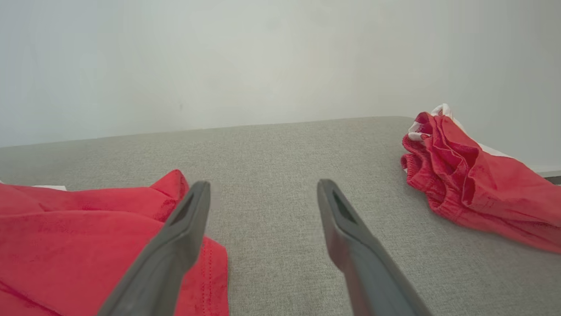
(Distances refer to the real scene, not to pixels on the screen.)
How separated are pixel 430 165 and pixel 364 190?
6.8cm

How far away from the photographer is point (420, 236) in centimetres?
23.4

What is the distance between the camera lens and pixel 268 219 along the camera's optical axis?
249mm

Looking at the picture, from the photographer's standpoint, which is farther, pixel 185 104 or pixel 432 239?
pixel 185 104

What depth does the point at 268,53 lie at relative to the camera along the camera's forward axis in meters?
0.575

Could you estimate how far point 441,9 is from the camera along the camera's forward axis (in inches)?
22.58

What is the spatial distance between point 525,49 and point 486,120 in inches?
6.75

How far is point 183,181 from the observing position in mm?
265

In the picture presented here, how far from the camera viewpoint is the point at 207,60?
568 millimetres

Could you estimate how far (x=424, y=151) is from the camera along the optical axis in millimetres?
295

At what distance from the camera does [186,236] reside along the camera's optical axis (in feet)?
0.251

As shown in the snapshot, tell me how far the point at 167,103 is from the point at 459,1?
2.124ft

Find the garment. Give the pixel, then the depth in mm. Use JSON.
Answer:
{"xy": [31, 237], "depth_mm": 171}

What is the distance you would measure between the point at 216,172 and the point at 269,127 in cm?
16.2

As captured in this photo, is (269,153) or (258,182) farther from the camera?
(269,153)

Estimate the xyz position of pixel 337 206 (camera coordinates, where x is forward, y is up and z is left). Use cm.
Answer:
(9.4, -1.7, -2.0)

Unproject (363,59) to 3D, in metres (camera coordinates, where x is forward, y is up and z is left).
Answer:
(0.601, 0.212, -0.179)

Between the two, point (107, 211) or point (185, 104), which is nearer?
point (107, 211)
